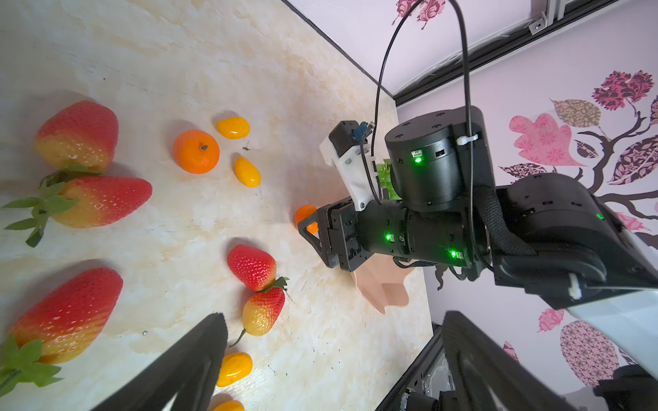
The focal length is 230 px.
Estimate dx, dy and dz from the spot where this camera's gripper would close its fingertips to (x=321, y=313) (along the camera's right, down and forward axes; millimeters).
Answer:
(-14, 116, 258)

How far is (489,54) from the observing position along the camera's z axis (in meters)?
0.676

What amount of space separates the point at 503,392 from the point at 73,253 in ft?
0.864

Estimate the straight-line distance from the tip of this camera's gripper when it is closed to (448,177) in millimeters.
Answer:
126

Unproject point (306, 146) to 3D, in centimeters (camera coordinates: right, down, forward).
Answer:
(-4.2, -8.2, 39.9)

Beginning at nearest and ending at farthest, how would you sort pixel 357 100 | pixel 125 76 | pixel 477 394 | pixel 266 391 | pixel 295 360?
1. pixel 477 394
2. pixel 125 76
3. pixel 266 391
4. pixel 295 360
5. pixel 357 100

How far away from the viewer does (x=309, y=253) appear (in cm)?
35.7

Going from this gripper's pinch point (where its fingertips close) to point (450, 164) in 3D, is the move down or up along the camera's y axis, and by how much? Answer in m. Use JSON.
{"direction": "up", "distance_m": 0.072}

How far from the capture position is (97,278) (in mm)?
168

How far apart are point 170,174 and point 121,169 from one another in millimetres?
37

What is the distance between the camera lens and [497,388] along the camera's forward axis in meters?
0.063

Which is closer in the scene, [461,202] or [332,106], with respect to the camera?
[461,202]

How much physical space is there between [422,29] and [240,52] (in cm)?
51.7

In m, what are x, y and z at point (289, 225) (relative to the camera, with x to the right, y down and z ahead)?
(-0.061, 0.038, 0.337)

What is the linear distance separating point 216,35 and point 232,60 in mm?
32

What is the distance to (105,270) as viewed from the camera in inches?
6.88

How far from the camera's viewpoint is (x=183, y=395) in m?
0.078

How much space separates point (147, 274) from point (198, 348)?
16.9 centimetres

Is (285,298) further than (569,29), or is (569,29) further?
(569,29)

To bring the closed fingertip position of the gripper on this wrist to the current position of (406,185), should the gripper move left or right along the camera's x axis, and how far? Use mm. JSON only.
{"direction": "right", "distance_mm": 60}

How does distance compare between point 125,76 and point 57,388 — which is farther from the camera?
point 125,76

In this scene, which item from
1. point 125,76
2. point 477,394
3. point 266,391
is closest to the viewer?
point 477,394

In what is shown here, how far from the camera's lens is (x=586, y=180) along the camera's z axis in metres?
0.555

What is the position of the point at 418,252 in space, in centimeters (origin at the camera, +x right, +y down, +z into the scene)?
(8.1, 4.8, 21.1)

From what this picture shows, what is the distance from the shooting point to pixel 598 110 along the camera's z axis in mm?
549

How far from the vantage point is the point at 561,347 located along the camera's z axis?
1.846 feet

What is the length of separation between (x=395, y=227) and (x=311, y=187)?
19.6cm
